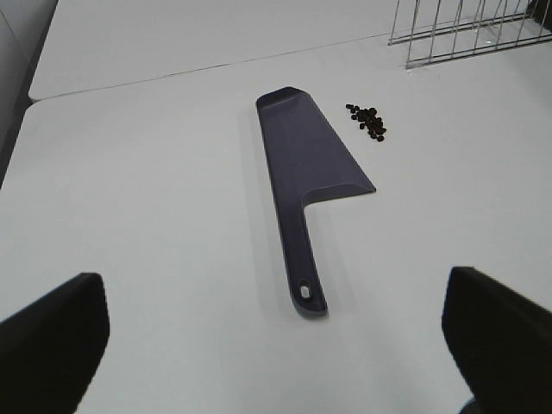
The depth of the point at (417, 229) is 46 cm.
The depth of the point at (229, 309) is 41 cm.
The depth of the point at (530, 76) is 62 cm.
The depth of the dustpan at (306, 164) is 53 cm.
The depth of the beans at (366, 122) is 58 cm.
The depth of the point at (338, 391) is 35 cm.
